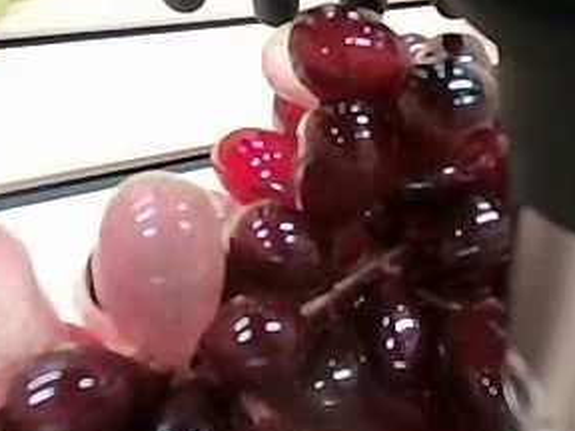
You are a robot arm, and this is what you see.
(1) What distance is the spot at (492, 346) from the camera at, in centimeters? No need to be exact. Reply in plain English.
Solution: Seen from the camera, the spot at (492, 346) lies at a depth of 12 centimeters.
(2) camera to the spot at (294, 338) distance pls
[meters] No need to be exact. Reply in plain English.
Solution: Seen from the camera, the spot at (294, 338) lies at a depth of 0.11 meters.
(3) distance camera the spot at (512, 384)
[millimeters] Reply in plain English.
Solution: The spot at (512, 384) appears at a camera distance of 87 millimeters.
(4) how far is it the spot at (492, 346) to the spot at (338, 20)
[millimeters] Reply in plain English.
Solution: The spot at (492, 346) and the spot at (338, 20) sit about 75 millimeters from each other.
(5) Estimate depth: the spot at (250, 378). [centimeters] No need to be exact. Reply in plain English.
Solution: Looking through the camera, the spot at (250, 378) is about 11 centimeters away.
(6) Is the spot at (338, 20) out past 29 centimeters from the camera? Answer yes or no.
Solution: No.
